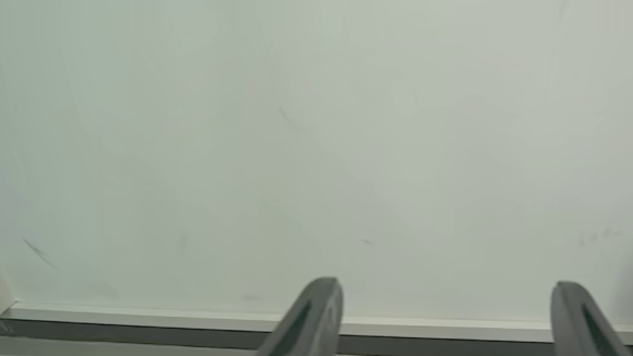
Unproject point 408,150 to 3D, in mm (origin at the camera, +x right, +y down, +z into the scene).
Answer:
(107, -34, 634)

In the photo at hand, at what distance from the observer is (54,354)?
982 millimetres

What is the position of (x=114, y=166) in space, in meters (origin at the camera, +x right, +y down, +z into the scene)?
(-0.266, -0.010, 0.810)

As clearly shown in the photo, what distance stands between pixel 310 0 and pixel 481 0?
0.595 feet

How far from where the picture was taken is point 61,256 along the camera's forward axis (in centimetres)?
92.9

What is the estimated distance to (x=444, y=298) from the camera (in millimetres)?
700

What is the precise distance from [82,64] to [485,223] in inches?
20.89

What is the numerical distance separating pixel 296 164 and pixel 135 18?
238 millimetres

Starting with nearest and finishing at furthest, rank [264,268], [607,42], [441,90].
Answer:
[607,42] < [441,90] < [264,268]

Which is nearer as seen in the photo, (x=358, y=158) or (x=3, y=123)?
(x=358, y=158)

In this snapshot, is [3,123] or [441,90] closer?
[441,90]

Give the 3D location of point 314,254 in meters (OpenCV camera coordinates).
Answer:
(-0.004, 0.106, 0.750)

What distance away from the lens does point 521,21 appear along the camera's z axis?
1.743 feet

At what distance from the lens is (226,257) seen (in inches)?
31.84

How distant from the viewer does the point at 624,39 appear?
496mm

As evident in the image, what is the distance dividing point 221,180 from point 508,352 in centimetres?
45.5

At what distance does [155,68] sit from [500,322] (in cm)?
53.7

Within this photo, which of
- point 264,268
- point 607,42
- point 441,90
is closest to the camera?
point 607,42

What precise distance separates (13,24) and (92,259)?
0.34 m

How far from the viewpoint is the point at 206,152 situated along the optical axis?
743mm

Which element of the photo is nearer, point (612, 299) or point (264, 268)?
point (612, 299)

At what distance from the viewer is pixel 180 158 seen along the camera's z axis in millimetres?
764

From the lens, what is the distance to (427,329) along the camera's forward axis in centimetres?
71.7
